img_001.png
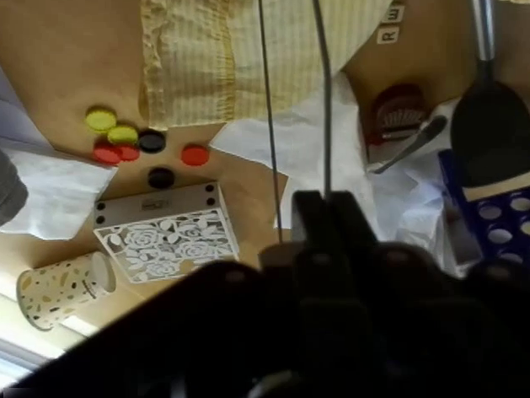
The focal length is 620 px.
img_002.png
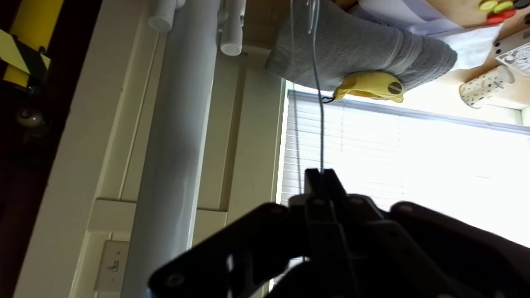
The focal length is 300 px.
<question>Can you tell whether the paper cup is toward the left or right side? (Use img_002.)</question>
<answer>right</answer>
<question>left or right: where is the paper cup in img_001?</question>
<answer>left</answer>
